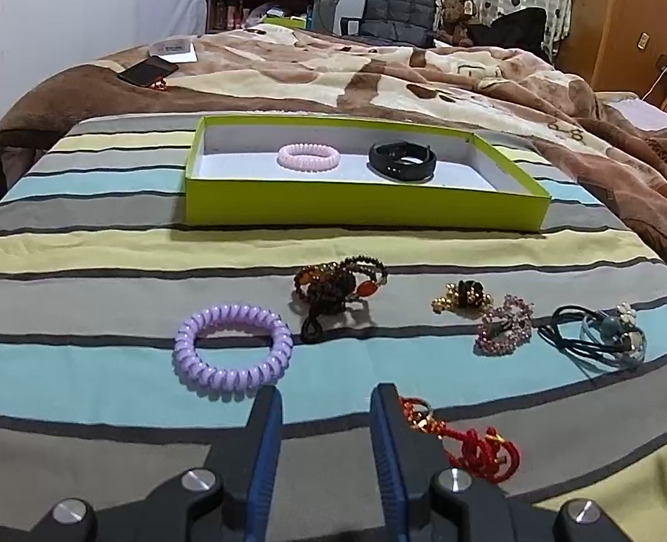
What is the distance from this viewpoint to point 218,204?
267 millimetres

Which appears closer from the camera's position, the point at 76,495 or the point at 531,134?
the point at 76,495

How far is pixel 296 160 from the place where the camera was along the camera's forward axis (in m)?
0.362

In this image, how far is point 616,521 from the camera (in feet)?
0.424

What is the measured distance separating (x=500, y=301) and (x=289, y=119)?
0.852 ft

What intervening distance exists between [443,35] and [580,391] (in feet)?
8.670

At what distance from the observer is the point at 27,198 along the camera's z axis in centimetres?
28.3

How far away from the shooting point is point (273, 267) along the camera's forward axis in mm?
248

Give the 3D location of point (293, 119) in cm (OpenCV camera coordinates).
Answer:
(-3.8, -14.5, 39.4)

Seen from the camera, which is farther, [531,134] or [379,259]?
[531,134]

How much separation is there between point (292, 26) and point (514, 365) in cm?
246.0

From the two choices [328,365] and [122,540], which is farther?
[328,365]

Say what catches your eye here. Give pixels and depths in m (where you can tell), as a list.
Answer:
- red knot charm (476, 443): 0.154 m
- pink heart clip (504, 331): 0.227 m
- brown blanket (399, 85): 0.959 m
- purple coil band (232, 352)
- lime-green box (364, 211): 0.291 m
- pink coil band (308, 157)

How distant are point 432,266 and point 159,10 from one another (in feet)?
7.594

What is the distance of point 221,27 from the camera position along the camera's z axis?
7.811ft

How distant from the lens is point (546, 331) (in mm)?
231

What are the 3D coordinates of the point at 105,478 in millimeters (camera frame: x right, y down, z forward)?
(-84, 76, 130)

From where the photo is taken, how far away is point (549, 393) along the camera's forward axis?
19.2 centimetres
